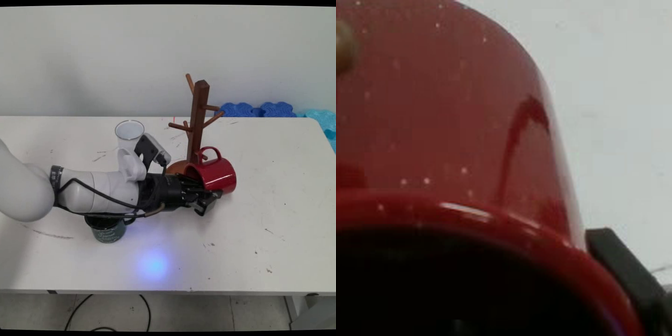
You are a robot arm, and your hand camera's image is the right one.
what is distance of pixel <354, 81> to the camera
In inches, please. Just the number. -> 6.4
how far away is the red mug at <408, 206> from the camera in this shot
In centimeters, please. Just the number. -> 12.8
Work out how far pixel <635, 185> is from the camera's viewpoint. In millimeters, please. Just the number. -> 407
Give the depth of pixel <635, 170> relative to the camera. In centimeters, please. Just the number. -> 41.4
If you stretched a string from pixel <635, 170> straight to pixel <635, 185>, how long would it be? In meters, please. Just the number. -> 0.010
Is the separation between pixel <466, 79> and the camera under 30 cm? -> yes
